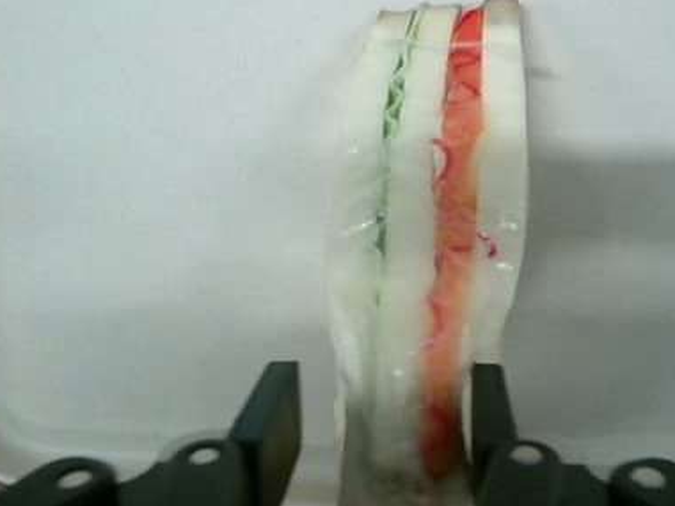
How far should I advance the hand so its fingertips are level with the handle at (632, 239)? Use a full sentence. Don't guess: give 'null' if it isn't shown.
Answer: null
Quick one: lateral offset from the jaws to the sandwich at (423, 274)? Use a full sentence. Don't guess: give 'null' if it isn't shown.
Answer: The left-right offset of the sandwich at (423, 274) with respect to the end effector is 0.9 cm right.
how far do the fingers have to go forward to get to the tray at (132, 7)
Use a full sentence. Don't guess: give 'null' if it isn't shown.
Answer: Along the tool axis, the tray at (132, 7) sits beyond the tool tip by 7.7 cm.
